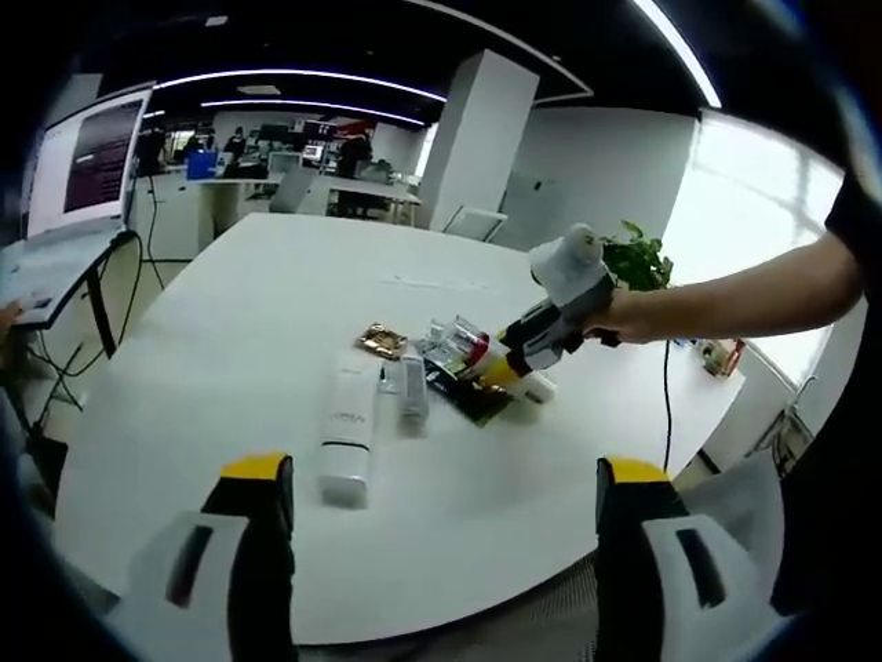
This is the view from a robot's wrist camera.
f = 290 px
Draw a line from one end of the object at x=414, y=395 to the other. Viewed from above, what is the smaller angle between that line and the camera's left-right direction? approximately 85°
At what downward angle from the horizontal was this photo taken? approximately 29°
